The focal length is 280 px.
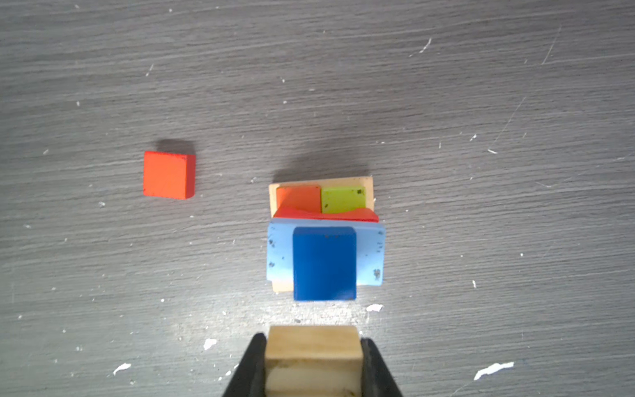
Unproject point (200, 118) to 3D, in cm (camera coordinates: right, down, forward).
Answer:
(-8.7, -5.6, 20.7)

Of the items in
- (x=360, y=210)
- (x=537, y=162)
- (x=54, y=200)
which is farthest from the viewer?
(x=54, y=200)

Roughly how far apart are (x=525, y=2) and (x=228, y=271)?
0.286 metres

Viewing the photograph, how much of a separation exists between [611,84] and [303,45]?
8.80 inches

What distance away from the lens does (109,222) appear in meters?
0.222

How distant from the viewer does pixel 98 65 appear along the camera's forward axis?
0.205 m

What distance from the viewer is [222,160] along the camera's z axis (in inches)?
8.29

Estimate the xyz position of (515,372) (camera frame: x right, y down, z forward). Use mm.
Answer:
(163, 133, 225)

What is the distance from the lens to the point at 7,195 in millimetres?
222

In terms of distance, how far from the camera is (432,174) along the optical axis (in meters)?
0.205

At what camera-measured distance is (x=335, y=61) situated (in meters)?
0.197

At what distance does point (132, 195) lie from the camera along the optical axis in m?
0.218

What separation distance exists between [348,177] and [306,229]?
8.5 cm

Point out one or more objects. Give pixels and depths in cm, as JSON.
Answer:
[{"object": "dark blue block", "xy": [324, 262], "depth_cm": 12.8}]

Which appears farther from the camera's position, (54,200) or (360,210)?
(54,200)

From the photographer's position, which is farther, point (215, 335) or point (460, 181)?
point (215, 335)

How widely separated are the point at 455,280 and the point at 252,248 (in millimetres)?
162

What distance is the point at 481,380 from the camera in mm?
227
